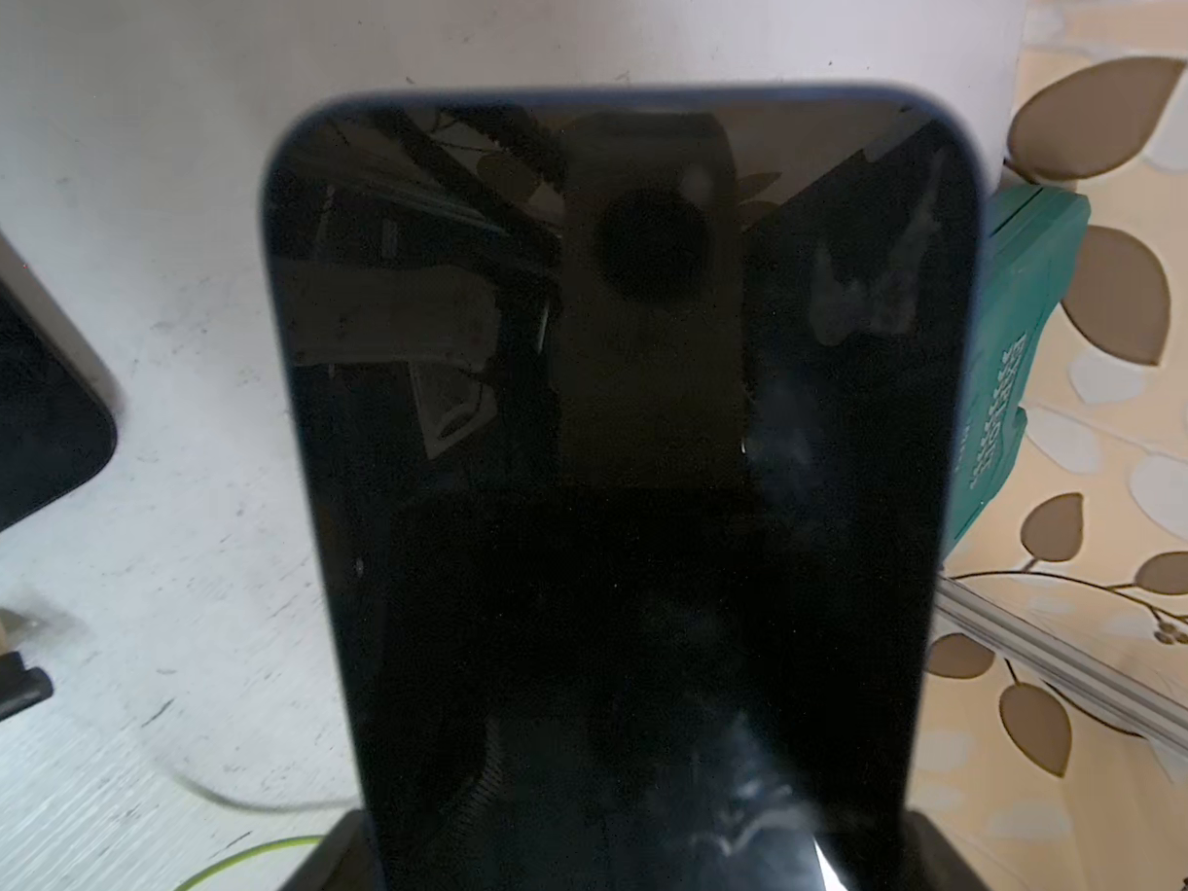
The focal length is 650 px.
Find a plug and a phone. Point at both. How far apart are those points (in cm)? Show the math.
Plug: pixel (7, 685), depth ≈ 13.7 cm
Phone: pixel (746, 292), depth ≈ 6.8 cm
Gap across the image ≈ 15.6 cm
Depth gap = 13.7 - 6.8 = 6.9 cm
Total distance = sqrt(gap across the image^2 + depth gap^2) = sqrt(15.6^2 + 6.9^2) = 17.1 cm
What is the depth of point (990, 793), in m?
0.70
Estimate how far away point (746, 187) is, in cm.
6.5
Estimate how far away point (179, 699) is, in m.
0.18
